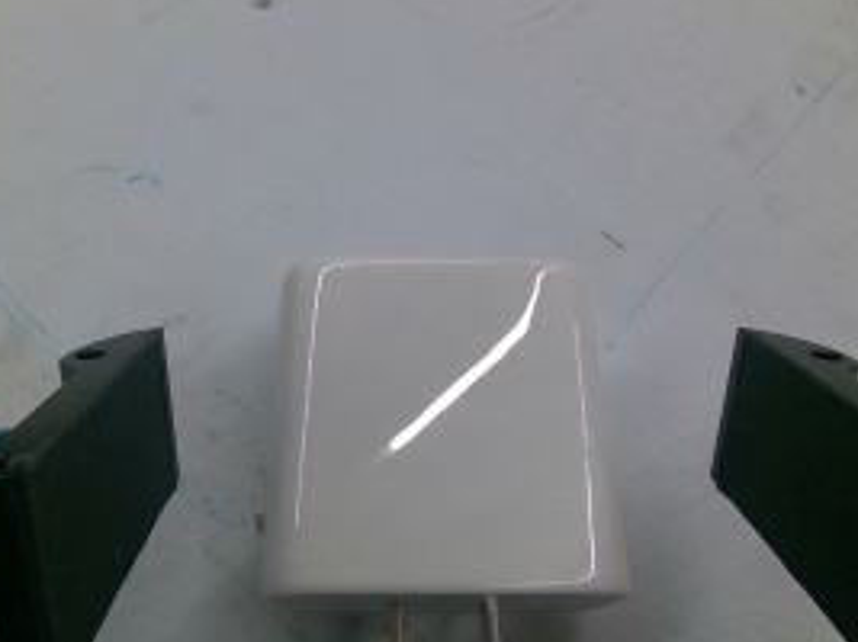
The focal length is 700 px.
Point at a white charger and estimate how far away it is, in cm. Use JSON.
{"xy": [441, 502], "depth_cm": 8.8}
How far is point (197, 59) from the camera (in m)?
0.159
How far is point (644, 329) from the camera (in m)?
0.131
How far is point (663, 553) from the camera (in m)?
0.114
